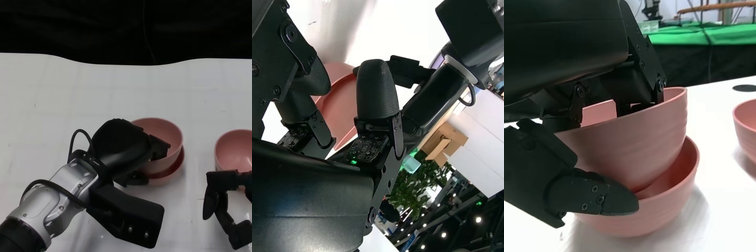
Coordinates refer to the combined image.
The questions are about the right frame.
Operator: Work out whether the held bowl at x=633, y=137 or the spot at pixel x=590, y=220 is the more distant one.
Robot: spot at pixel x=590, y=220
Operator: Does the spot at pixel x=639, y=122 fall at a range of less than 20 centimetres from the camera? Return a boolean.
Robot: true
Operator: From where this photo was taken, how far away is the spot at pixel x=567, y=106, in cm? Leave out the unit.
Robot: 14.2
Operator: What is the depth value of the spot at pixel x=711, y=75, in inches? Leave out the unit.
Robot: 35.7
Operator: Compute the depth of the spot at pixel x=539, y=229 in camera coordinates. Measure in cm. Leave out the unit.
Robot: 20.6
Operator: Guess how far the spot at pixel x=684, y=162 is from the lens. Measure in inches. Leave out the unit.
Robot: 8.1
